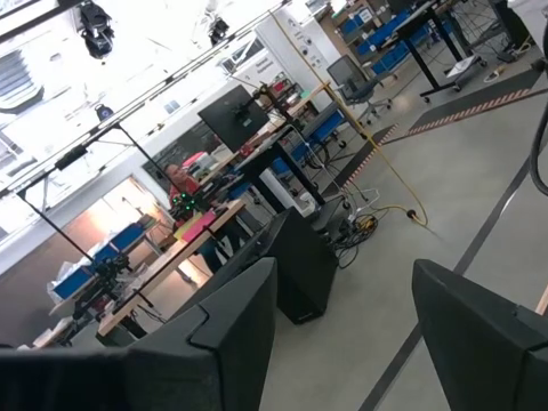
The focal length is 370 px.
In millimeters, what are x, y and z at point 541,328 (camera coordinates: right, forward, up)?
(47, 60, -22)

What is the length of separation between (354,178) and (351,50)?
2.396 m

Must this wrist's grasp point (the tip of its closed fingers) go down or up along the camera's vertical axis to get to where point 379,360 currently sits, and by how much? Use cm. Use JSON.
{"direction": "down", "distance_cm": 70.4}

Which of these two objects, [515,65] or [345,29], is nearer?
[515,65]

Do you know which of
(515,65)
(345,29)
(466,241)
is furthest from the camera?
(345,29)

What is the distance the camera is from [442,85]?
13.230ft

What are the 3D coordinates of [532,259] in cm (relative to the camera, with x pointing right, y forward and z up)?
(113.8, 150.7, -23.9)

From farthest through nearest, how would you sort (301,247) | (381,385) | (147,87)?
(147,87) → (301,247) → (381,385)

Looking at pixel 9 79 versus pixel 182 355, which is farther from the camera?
pixel 9 79

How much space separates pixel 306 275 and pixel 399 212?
0.888 meters

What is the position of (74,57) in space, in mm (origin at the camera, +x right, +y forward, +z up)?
(-1913, 3778, 1431)

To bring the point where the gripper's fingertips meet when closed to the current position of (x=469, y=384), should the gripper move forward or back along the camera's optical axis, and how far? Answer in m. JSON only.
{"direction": "back", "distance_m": 0.037}

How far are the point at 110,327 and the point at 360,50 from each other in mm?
4734

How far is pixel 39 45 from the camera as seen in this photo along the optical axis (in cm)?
337.6

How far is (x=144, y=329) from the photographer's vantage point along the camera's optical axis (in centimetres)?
288.4

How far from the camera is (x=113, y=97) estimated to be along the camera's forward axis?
174.59 inches

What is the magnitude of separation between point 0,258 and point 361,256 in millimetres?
3855

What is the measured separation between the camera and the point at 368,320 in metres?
1.970

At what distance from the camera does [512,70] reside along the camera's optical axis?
327.4 centimetres

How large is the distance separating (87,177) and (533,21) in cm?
457.9

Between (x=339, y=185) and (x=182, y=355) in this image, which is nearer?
(x=182, y=355)

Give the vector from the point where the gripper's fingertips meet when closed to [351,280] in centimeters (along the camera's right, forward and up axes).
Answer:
(49.4, 231.0, -47.7)

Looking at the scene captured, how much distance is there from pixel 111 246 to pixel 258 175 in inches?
57.76

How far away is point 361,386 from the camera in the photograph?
64.19 inches

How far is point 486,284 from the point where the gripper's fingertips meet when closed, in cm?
178.5

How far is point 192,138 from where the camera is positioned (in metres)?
4.820

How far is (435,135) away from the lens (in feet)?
11.067
